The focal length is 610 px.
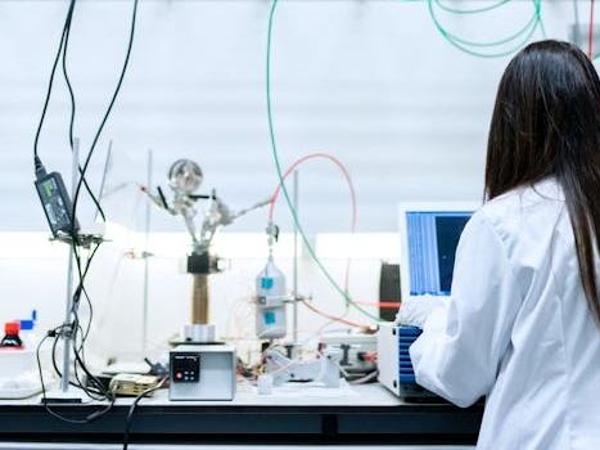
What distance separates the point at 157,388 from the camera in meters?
1.34

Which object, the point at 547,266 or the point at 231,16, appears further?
the point at 231,16

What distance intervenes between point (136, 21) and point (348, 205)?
1.04 metres

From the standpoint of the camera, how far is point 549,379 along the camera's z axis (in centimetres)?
93

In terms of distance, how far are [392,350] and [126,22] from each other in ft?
5.30

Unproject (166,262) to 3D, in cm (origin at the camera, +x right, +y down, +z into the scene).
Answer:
(-46, 13, 208)

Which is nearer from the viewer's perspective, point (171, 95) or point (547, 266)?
point (547, 266)

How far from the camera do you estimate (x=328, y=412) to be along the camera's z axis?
1.20 metres

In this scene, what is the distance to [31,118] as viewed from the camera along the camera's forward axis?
2.19m

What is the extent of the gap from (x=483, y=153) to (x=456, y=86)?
266 mm

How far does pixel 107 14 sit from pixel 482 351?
1.91 metres

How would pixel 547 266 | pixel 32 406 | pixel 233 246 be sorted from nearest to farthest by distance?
pixel 547 266
pixel 32 406
pixel 233 246

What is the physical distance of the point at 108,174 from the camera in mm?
1516

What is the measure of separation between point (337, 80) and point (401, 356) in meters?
1.26

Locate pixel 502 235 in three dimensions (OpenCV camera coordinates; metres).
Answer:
(0.31, 0.02, 0.95)

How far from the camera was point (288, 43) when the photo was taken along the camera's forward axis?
2.24 m

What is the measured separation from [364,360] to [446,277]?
345 mm

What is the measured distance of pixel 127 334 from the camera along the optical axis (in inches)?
77.4

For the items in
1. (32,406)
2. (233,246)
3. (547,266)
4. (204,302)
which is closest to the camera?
(547,266)

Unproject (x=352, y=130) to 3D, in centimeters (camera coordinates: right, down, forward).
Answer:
(19, -34, 220)

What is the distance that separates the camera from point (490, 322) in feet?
3.16

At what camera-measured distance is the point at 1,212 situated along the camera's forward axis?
2136 millimetres

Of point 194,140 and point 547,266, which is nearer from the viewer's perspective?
point 547,266
